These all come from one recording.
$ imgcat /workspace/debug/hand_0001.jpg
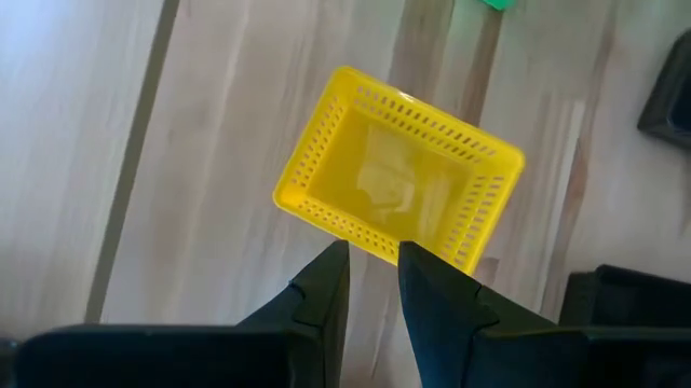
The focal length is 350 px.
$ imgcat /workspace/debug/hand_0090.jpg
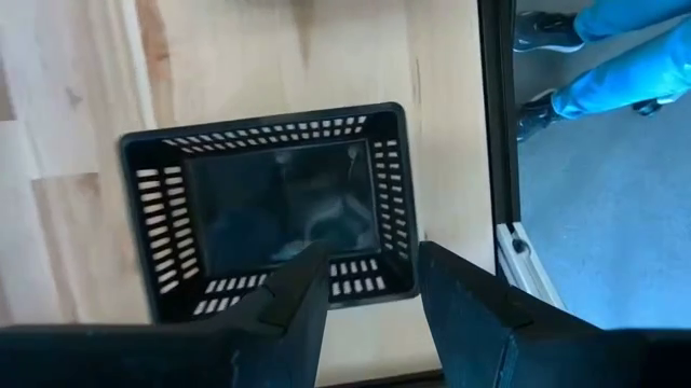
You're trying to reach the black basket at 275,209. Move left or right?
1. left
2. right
1

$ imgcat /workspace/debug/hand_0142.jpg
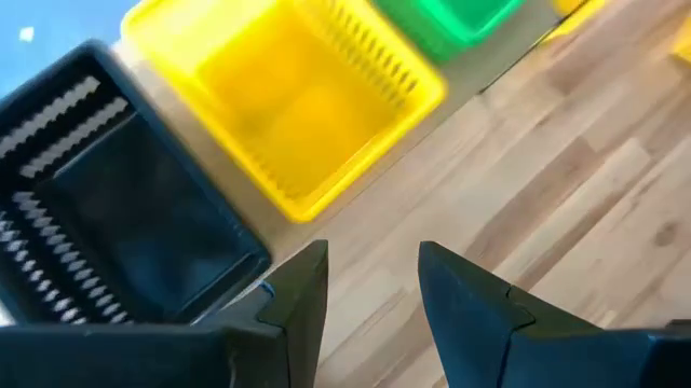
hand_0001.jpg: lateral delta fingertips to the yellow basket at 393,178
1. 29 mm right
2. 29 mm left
1

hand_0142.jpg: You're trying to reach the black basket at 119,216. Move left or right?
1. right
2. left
2

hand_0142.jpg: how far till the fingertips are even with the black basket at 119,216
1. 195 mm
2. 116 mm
2

